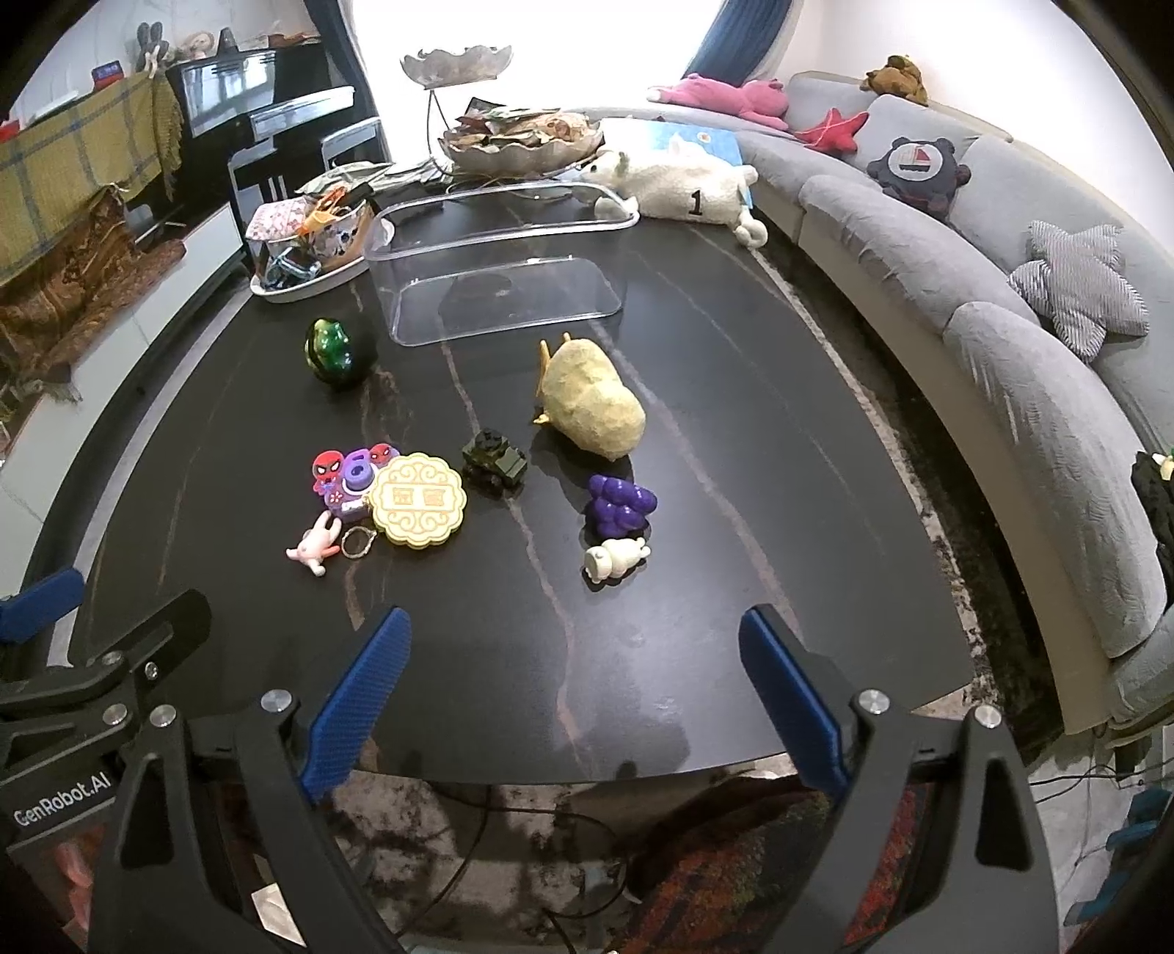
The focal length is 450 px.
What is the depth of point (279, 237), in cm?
42.1
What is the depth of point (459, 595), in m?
0.23
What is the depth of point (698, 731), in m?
0.19
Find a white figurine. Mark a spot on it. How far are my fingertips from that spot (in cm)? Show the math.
Where the fingertips would meet: at (578, 602), depth ≈ 12.9 cm
White figurine: at (613, 558), depth ≈ 23.0 cm
Ahead = object depth − fingertip depth = 23.0 − 12.9 = 10.1 cm
Right of the fingertips ≈ 1.9 cm
Down from the fingertips ≈ 0.4 cm
Total distance = √(ahead² + right² + down²) = √(10.1² + 1.9² + 0.4²) = 10.3 cm
